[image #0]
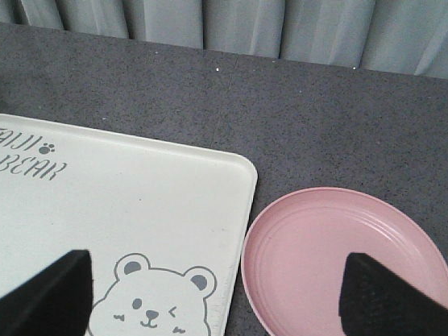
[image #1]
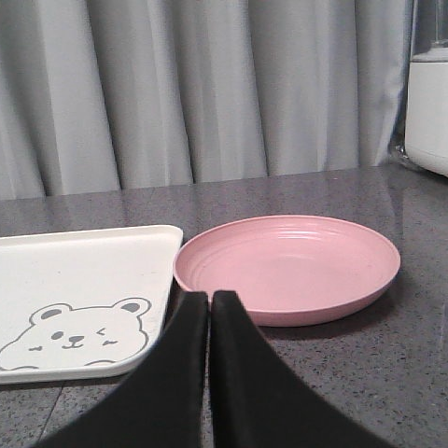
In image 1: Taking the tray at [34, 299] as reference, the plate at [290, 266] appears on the right side in the photo.
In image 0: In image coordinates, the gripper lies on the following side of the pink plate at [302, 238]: left.
